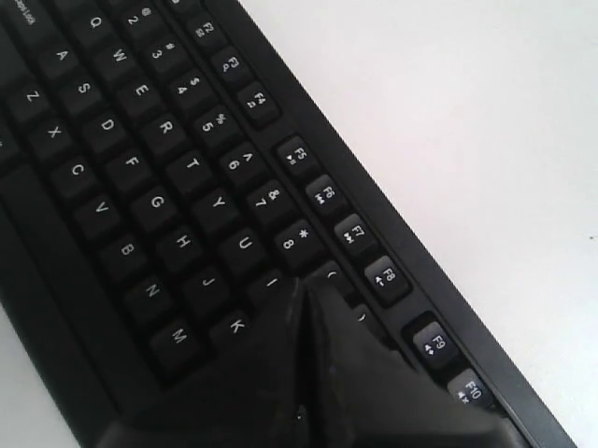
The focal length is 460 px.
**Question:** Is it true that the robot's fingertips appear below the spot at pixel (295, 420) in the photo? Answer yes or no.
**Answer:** No.

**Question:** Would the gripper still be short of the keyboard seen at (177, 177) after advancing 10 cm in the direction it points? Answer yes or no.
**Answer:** no

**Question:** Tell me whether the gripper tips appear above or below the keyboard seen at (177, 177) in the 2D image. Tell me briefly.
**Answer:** In the 2D image, the gripper tips are below the keyboard seen at (177, 177).

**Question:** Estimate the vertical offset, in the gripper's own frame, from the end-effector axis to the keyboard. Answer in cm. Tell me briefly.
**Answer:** Roughly 2.1 cm up.

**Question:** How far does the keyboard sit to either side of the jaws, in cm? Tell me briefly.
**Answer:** Approximately 4.7 cm left.

